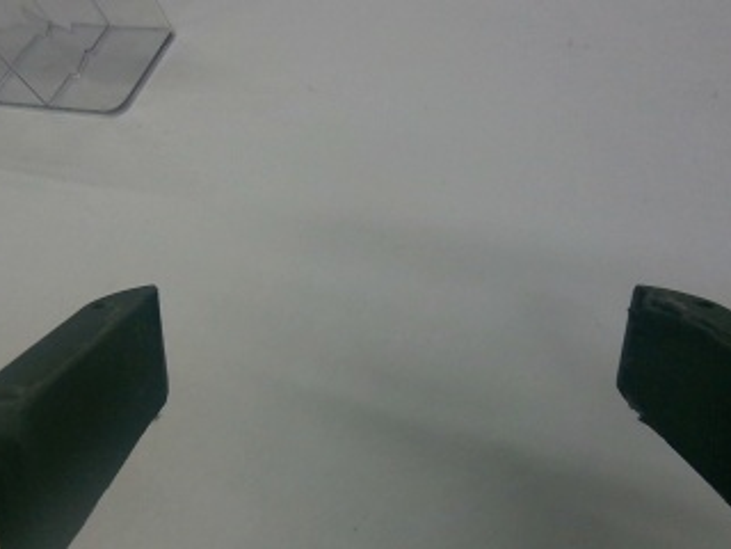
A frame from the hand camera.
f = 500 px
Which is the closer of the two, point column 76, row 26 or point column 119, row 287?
point column 119, row 287
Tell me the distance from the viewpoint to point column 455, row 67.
approx. 7.7 inches
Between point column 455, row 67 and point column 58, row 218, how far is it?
approx. 6.7 inches
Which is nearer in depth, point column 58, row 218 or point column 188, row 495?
point column 188, row 495
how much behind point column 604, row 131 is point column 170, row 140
approx. 1.3 inches
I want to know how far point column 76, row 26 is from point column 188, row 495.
approx. 9.6 inches
